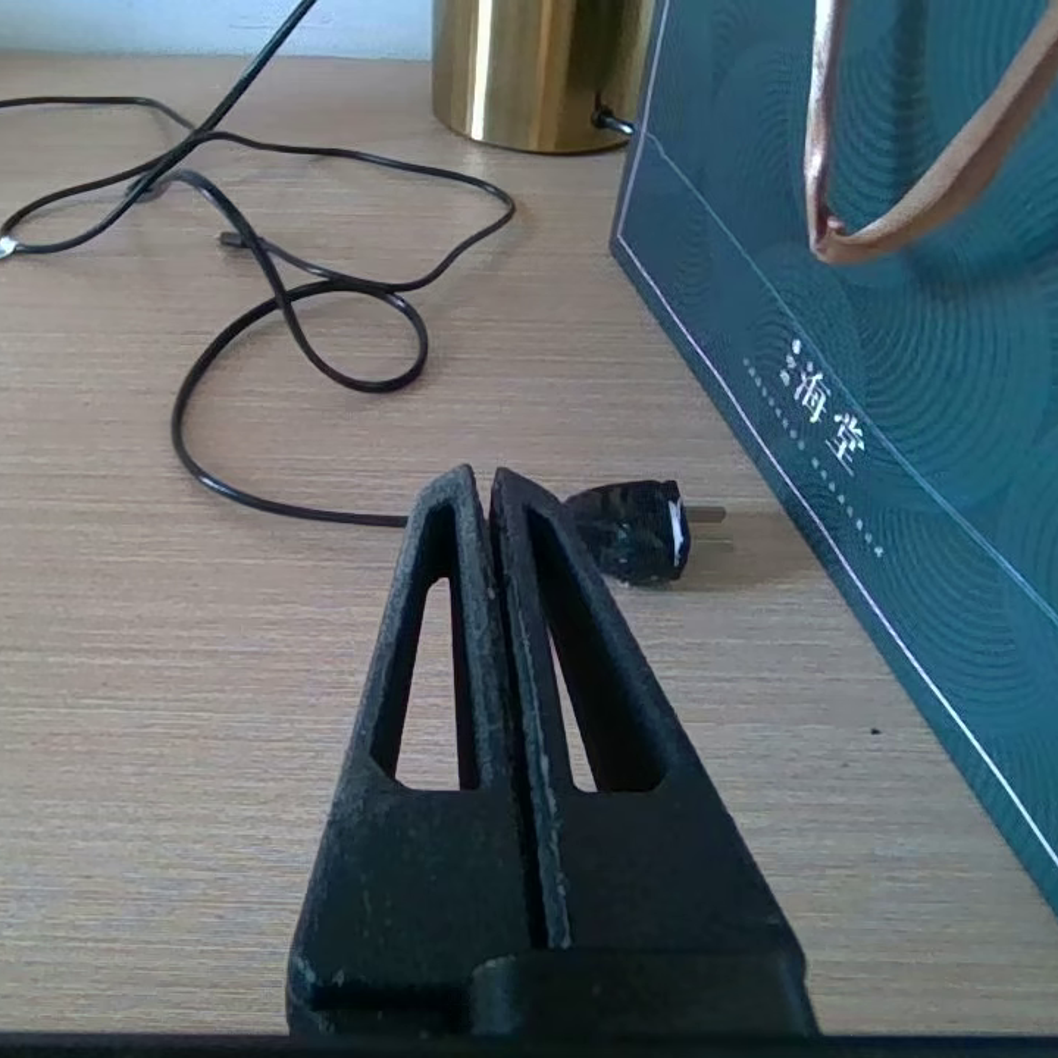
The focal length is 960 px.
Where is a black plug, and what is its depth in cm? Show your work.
Position in the image: (632, 516)
Edges: (593, 488), (687, 559)
Size in the image = √((687 − 593)² + (559 − 488)²) = 118 px
True size ≈ 3.3 cm
Distance from the camera = focal length × true size / size in the image = 960 × 3.3 / 118 = 26.8 cm
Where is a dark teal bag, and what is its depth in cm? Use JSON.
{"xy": [1030, 398], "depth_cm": 20.2}
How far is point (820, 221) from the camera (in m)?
0.23
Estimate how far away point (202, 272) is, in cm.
38.3
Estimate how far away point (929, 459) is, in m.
0.23
